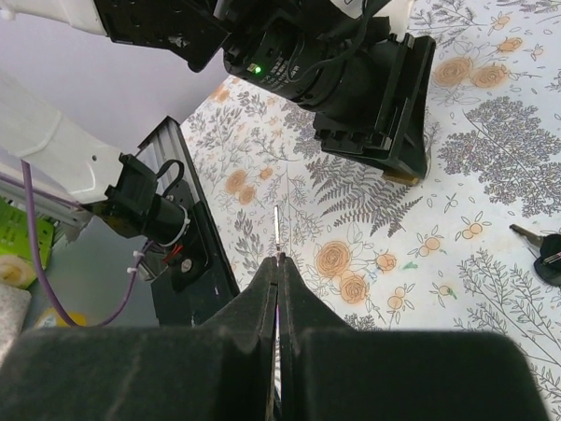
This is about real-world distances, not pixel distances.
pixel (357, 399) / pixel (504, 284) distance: 29.4 cm
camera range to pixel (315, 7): 19.9 cm
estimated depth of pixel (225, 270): 46.5 cm
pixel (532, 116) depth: 31.8 cm
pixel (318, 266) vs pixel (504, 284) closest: Pixel (504, 284)
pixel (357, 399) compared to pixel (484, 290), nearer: Pixel (357, 399)
